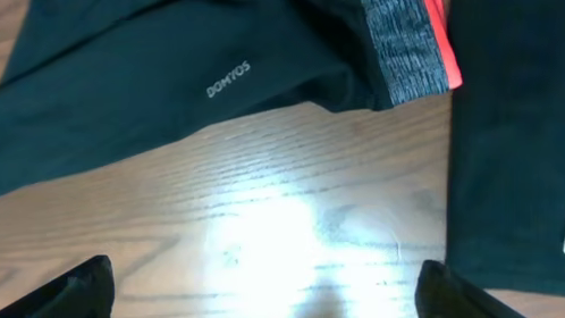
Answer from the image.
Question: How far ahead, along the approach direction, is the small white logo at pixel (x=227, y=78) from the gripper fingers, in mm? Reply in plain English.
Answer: The approach-axis offset between the TCP and the small white logo at pixel (x=227, y=78) is 212 millimetres.

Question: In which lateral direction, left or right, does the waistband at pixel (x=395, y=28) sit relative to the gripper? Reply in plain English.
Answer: To bring the tool in line with the waistband at pixel (x=395, y=28), nudge it right.

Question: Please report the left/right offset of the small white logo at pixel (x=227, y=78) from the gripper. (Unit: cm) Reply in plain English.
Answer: Compared with the fingertips, the small white logo at pixel (x=227, y=78) sits off to the side by 3.1 centimetres left.

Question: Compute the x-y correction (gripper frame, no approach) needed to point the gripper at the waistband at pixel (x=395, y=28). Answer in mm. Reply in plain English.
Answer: To line the gripper up with the waistband at pixel (x=395, y=28) in its own frame, it should move 88 millimetres right and 44 millimetres up.

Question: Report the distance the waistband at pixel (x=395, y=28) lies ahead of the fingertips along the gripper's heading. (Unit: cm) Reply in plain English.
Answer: Along where the gripper points, the separation between its tips and the waistband at pixel (x=395, y=28) is 19.4 centimetres.

